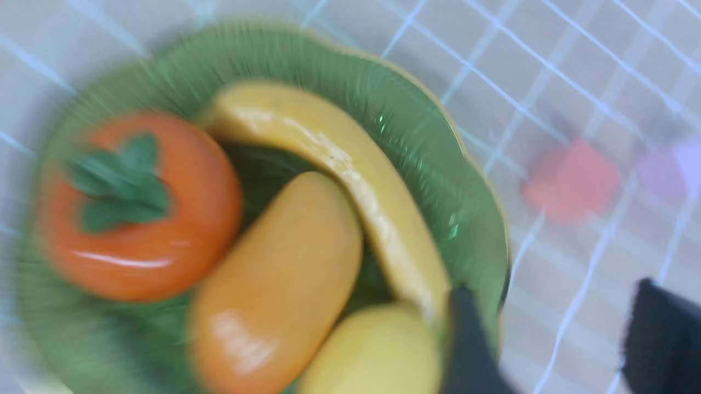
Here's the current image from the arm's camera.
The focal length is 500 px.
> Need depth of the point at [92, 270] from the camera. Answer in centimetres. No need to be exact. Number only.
21
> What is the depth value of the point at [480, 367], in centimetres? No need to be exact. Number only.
8
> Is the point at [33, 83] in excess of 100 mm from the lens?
Yes
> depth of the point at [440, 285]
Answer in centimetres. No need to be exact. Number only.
24
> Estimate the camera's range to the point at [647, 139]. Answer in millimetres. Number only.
361
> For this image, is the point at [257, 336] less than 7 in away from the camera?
No
